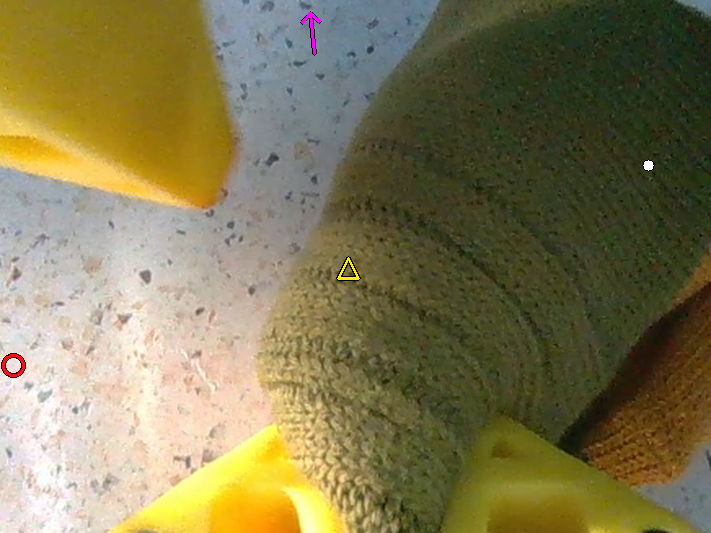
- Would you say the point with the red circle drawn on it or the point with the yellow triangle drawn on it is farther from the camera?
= point with the red circle drawn on it
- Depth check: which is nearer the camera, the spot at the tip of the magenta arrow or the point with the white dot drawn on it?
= point with the white dot drawn on it
